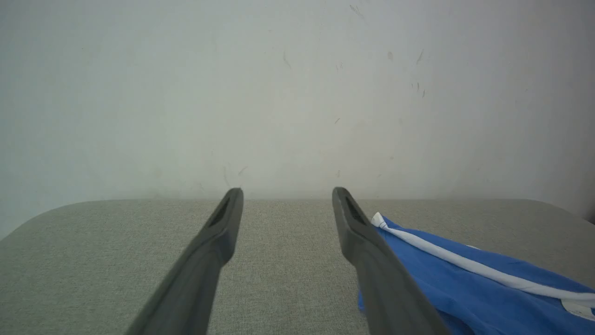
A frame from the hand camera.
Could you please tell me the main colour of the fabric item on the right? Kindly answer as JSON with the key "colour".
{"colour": "blue"}
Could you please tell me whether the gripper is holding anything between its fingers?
No, it isn't.
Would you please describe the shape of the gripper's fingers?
Long and tapering, with rounded tips.
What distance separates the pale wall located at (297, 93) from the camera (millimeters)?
449mm
